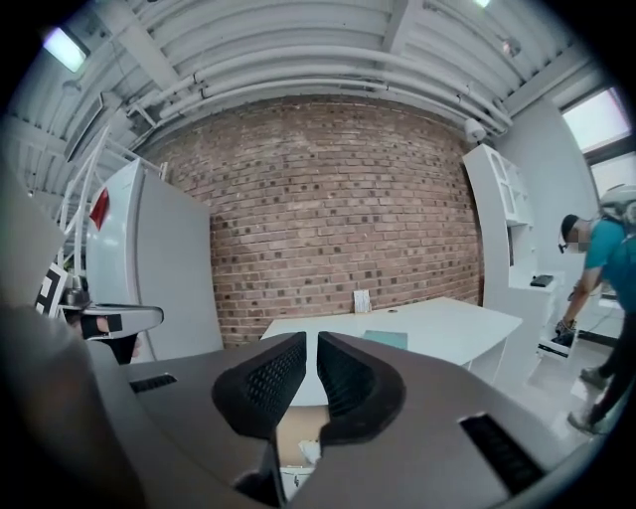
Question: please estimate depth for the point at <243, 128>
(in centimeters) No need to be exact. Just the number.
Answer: 87

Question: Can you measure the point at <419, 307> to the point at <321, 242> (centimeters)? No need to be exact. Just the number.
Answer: 73

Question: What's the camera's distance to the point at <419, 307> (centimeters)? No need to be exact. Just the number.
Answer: 79

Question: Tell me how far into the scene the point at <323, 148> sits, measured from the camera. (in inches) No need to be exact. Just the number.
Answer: 35

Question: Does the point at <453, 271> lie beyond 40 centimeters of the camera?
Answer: Yep

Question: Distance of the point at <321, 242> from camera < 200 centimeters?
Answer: Yep

